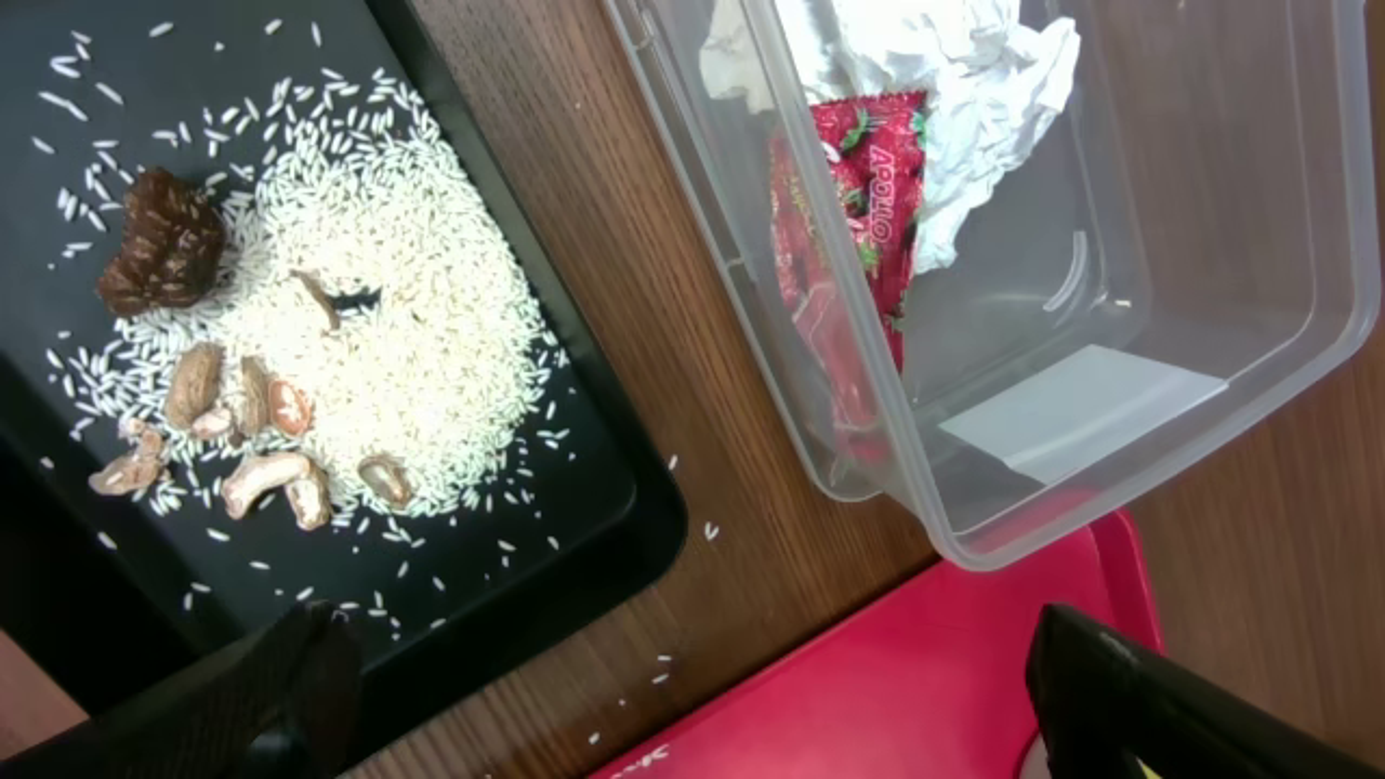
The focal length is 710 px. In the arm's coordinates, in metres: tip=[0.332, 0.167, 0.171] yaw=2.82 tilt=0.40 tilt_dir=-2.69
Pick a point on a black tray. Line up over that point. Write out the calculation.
Black tray: at (98, 598)
Where the gripper would land: (554, 397)
Gap right in the image ≈ -0.150 m
Gap up in the image ≈ -0.058 m
Image right, in the arm's axes = (cos(yaw), sin(yaw)) = (cos(2.82), sin(2.82)) = (-0.949, 0.316)
Image up, in the arm's axes = (-sin(yaw), cos(yaw)) = (-0.316, -0.949)
Move = gap right × image right + gap up × image up = -0.150 × (-0.949, 0.316) + (-0.058) × (-0.316, -0.949) = (0.161, 0.008) m
Target = tip + move = (0.332, 0.167) + (0.161, 0.008) = (0.493, 0.175) m
Distance to move = √(0.161² + 0.008²) = 0.161 m
Already lined up (within 0.02 m)? 0.161 ≥ 0.02, so no
